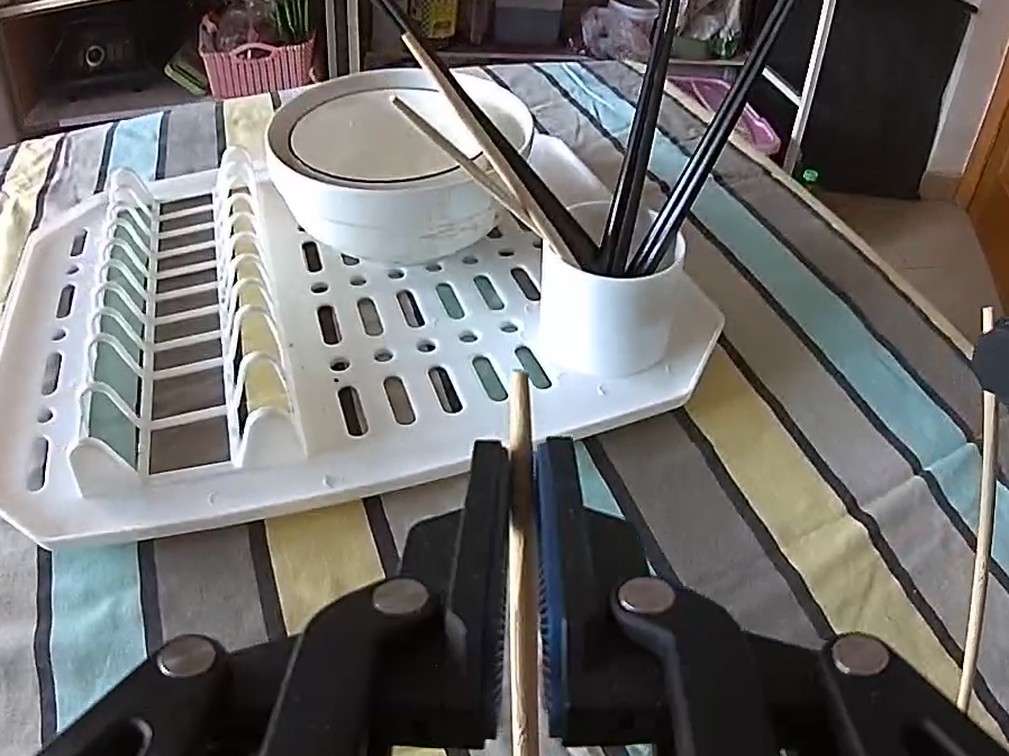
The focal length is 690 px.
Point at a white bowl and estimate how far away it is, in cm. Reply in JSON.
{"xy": [362, 138], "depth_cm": 40.7}
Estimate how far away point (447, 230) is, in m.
0.360
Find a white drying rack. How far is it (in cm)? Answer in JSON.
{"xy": [193, 362], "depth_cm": 32.7}
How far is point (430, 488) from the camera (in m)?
0.291
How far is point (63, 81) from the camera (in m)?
1.172
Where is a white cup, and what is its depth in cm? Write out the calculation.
Location: (599, 326)
Edge pixels: (541, 295), (673, 309)
Apparent span = √((673 − 541)² + (309 − 295)²) = 133 px
Actual span ≈ 6.3 cm
Distance from the camera = focal length × actual span / apparent span = 690 × 6.3 / 133 = 32.7 cm
